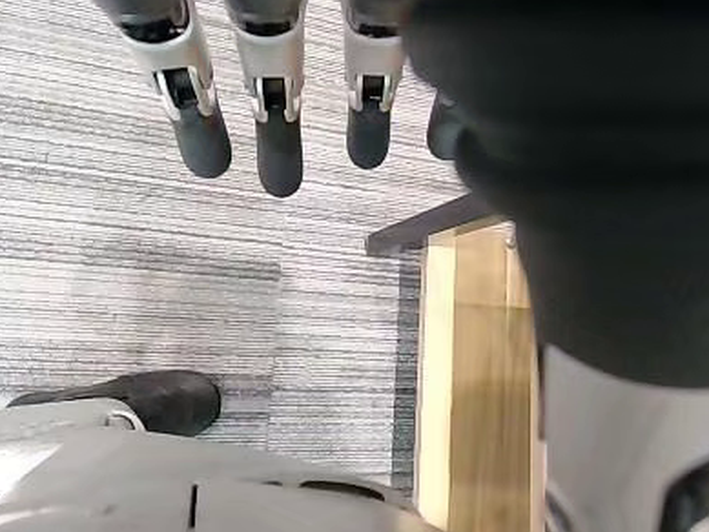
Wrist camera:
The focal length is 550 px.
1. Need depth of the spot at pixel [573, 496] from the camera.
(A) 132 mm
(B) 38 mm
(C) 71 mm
C
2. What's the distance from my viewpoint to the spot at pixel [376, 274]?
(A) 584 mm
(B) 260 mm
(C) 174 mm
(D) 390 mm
A
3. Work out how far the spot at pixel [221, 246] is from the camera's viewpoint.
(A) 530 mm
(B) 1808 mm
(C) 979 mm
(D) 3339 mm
A
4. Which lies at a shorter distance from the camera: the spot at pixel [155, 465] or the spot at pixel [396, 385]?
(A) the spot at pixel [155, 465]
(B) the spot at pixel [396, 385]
A
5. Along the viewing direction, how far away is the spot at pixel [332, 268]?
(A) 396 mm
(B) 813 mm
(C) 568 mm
C
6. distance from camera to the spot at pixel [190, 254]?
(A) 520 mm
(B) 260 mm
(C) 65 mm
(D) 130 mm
A
